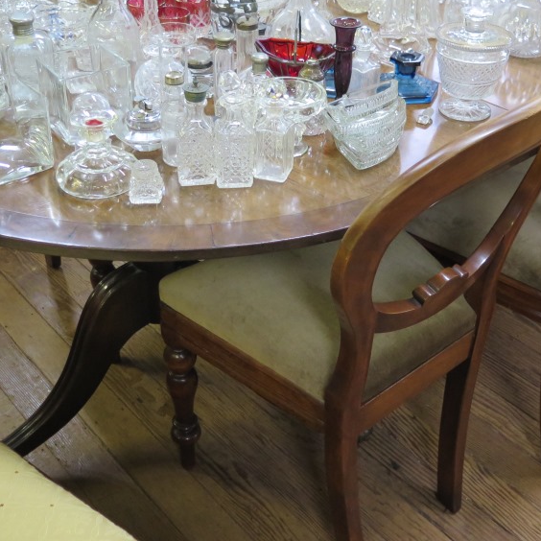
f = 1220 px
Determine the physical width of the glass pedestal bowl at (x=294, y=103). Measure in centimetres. 12.2 cm
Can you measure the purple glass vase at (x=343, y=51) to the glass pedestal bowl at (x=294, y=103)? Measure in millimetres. 145 mm
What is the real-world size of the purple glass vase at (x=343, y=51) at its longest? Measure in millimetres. 128 mm
